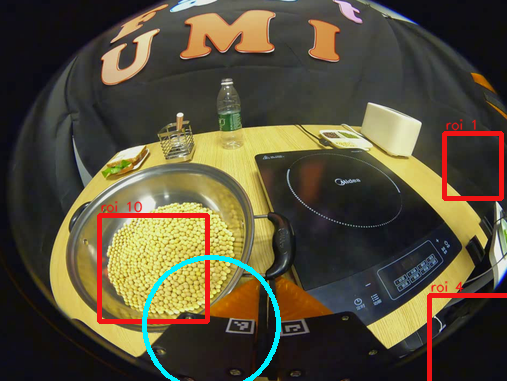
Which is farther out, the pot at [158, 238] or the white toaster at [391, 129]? The white toaster
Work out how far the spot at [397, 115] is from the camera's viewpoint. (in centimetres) 31.5 cm
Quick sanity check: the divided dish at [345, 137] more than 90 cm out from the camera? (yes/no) No
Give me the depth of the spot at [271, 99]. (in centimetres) 63.7 cm
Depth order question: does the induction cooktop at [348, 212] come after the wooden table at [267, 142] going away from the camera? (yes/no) No
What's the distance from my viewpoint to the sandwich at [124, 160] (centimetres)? 37.2 cm
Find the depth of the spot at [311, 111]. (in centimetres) 67.6 cm
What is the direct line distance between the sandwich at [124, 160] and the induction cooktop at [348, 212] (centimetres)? 52.6 cm
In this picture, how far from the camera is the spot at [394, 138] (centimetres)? 35.8 cm
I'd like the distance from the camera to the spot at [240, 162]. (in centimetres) 42.0 cm
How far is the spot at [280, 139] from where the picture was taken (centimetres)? 52.7 cm
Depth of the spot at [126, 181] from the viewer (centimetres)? 24.4 cm
